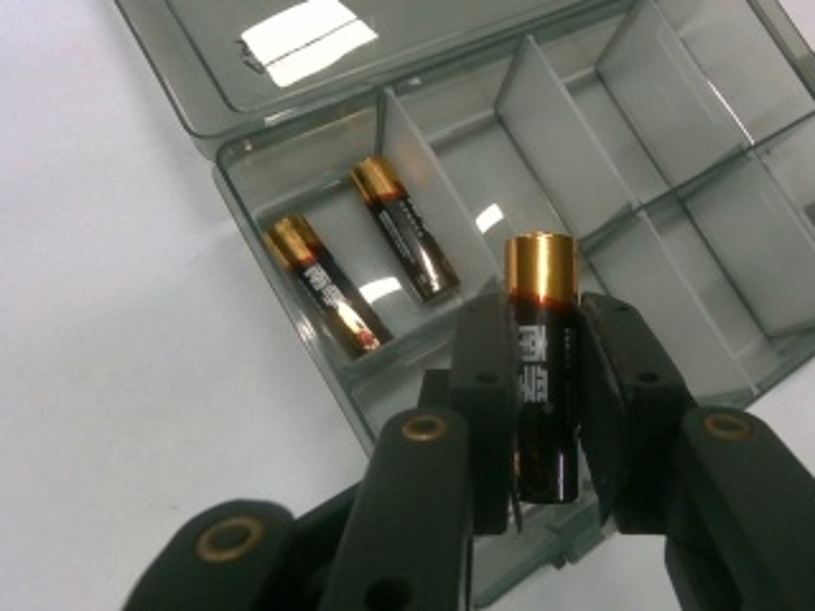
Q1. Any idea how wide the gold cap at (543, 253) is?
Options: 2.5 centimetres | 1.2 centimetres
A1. 1.2 centimetres

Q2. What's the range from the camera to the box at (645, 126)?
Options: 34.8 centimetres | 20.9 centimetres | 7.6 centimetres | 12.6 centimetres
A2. 20.9 centimetres

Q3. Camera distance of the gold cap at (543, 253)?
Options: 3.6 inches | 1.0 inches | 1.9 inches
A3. 3.6 inches

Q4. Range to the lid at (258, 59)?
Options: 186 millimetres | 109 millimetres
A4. 186 millimetres

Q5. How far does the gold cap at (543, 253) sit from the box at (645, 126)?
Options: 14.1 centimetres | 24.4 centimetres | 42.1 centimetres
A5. 14.1 centimetres

